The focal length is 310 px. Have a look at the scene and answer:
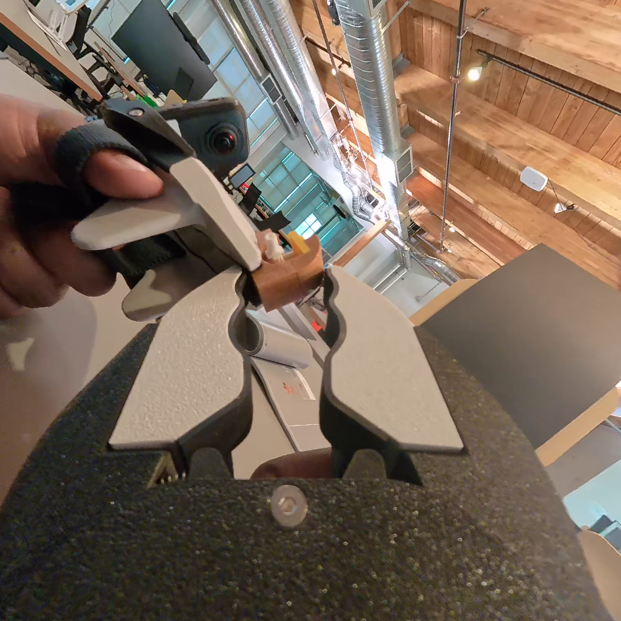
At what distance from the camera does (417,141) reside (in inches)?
195.92

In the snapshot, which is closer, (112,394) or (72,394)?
(112,394)

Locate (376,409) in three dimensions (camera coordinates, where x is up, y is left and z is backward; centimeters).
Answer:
(-2.2, -1.4, -7.2)

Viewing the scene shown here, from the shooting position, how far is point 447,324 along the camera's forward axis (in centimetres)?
70.4

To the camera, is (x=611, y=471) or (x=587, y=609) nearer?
(x=587, y=609)

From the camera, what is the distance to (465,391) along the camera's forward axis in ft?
0.258

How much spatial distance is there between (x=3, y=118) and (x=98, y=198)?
2.06 inches

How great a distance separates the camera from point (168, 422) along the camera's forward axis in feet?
0.213

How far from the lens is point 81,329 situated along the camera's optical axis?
0.196m

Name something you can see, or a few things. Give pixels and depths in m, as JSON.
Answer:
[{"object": "white booklet", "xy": [277, 346], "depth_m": 0.394}]

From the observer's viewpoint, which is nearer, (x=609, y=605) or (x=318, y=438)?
(x=318, y=438)

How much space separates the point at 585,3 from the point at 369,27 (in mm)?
1490

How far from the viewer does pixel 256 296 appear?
0.127m

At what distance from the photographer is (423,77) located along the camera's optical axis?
147.60 inches

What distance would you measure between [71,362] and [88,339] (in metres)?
0.026

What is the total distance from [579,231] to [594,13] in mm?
2592

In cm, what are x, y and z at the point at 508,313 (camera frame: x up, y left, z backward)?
(-0.4, -41.3, -69.8)

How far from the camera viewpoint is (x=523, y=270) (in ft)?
2.459
